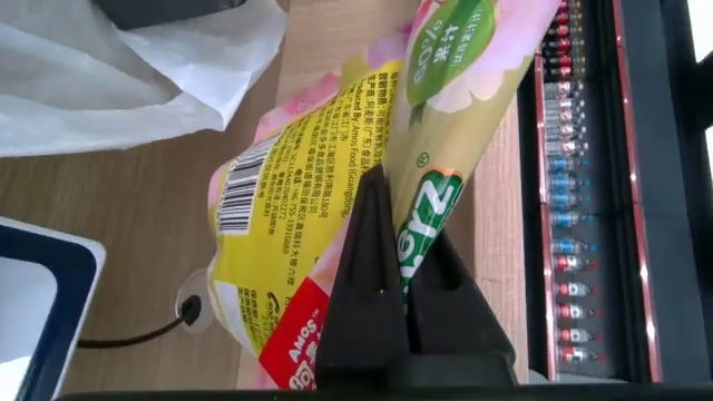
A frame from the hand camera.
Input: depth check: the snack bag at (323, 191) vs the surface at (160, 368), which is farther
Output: The surface at (160, 368).
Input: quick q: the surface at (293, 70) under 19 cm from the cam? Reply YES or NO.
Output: NO.
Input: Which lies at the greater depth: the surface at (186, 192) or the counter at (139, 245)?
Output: The surface at (186, 192).
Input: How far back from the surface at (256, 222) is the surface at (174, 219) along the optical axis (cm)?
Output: About 15.9 cm.
